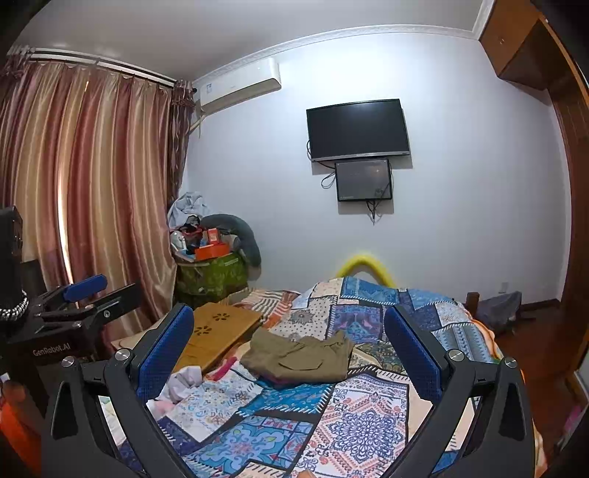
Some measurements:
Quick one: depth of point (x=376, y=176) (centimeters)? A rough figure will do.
Looks like 144 cm.
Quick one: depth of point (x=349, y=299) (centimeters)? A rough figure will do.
Looks like 87 cm.
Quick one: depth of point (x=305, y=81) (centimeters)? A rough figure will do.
Looks like 155 cm.
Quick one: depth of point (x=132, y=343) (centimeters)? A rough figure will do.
Looks like 91 cm.
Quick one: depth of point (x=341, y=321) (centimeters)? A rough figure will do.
Looks like 79 cm.
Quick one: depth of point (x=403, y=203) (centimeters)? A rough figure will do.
Looks like 146 cm.
